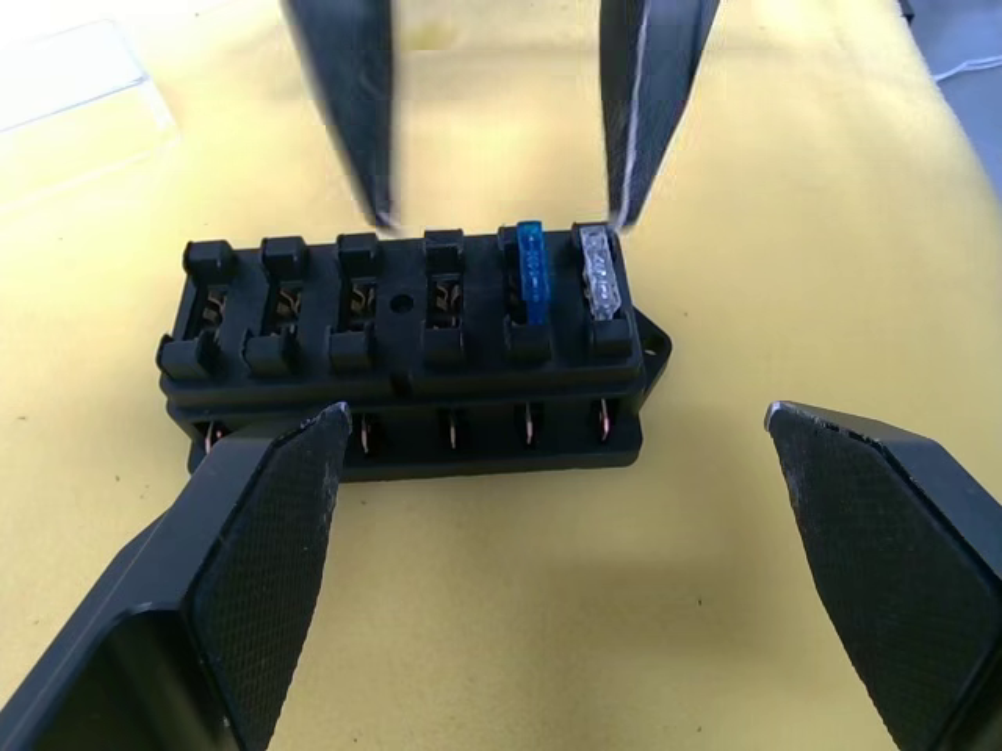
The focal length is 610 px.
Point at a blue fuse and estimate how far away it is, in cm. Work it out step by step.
Position in the image: (534, 265)
Edges: (530, 221), (538, 322)
Span in pixels = √((538 - 530)² + (322 - 221)²) = 101 px
Real span ≈ 2.0 cm
Distance = focal length · real span / span in pixels = 610 · 2.0 / 101 = 12.1 cm
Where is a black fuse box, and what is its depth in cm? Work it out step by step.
Position in the image: (486, 352)
Edges: (160, 368), (668, 338)
Span in pixels = √((668 - 160)² + (368 - 338)²) = 509 px
Real span ≈ 10.1 cm
Distance = focal length · real span / span in pixels = 610 · 10.1 / 509 = 12.1 cm
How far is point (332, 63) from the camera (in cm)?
8.2
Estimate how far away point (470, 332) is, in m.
0.114
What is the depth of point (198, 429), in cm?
11.6
